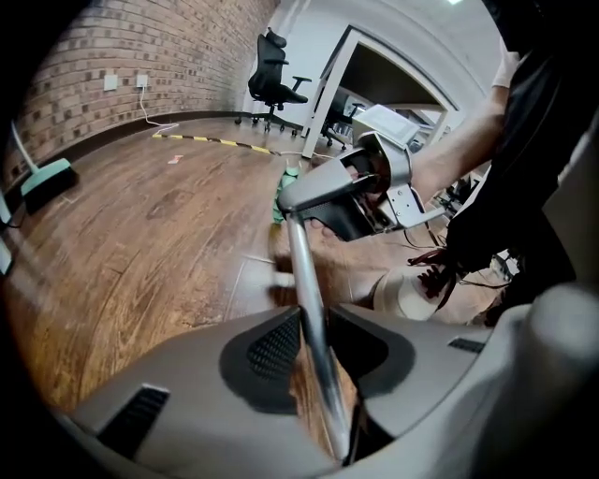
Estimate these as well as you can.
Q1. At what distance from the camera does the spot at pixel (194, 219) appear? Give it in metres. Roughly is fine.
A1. The depth is 0.21 metres.

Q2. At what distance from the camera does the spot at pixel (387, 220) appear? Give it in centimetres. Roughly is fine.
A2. Estimated at 14 centimetres.

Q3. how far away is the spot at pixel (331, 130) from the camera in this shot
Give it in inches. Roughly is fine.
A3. It's roughly 68 inches from the lens.

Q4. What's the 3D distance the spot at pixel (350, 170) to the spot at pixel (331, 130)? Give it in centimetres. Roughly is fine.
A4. Straight line: 216 centimetres.

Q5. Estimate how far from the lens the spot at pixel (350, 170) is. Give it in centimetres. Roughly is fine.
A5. Somewhere near 15 centimetres.

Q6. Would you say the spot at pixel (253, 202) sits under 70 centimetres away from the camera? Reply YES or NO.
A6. YES

